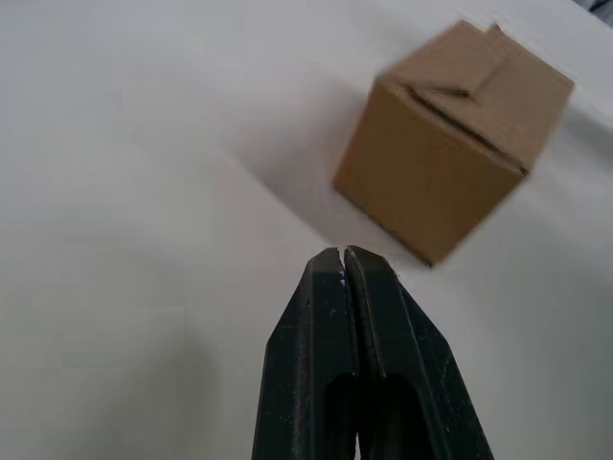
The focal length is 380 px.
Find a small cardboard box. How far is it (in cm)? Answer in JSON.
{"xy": [458, 120], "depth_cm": 13.6}
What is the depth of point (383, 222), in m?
0.177
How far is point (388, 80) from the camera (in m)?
0.142
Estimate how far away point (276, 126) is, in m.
0.198
